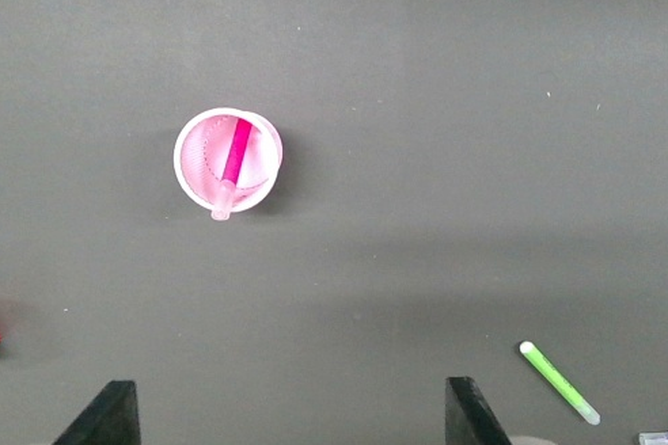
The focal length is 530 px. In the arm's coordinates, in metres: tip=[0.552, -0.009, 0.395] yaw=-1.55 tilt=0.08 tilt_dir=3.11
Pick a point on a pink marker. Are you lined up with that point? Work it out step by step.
Pink marker: at (224, 196)
Spot straight below the gripper: (319, 210)
Offset right in the picture ≈ -0.081 m
Offset up in the picture ≈ 0.030 m
Picture right, in the arm's axes = (cos(yaw), sin(yaw)) = (cos(-1.55), sin(-1.55)) = (0.021, -1.000)
Picture up, in the arm's axes = (-sin(yaw), cos(yaw)) = (1.000, 0.021)
Move = offset right × picture right + offset up × picture up = -0.081 × (0.021, -1.000) + 0.030 × (1.000, 0.021) = (0.028, 0.082) m
Target = tip + move = (0.552, -0.009) + (0.028, 0.082) = (0.580, 0.073) m
Length of the move = √(0.028² + 0.082²) = 0.087 m
Lined up (within 0.02 m)? 0.087 ≥ 0.02, so no
